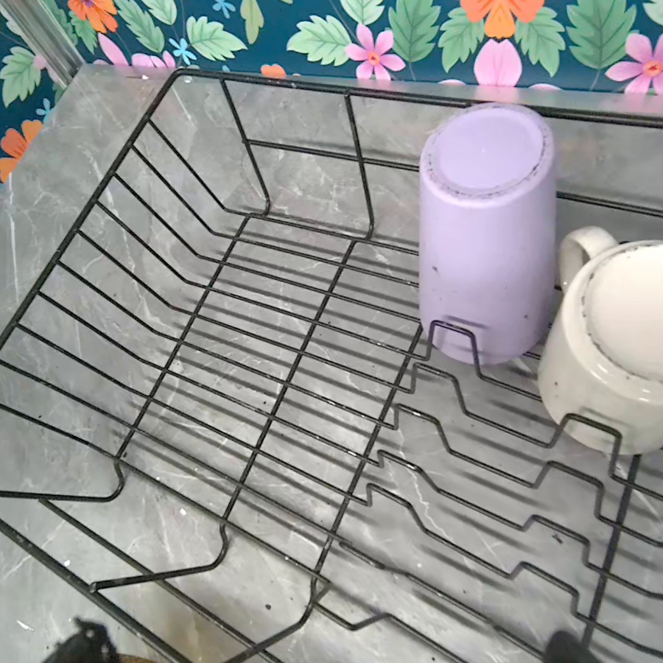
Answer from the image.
the lavender tumbler real-world length ... 139 millimetres.
the white mug near (653,347) distance to camera ... 223 millimetres.
the lavender tumbler grip opening ... 66 millimetres.
distance between the white mug near (653,347) and the lavender tumbler near (486,157) ... 110 millimetres.
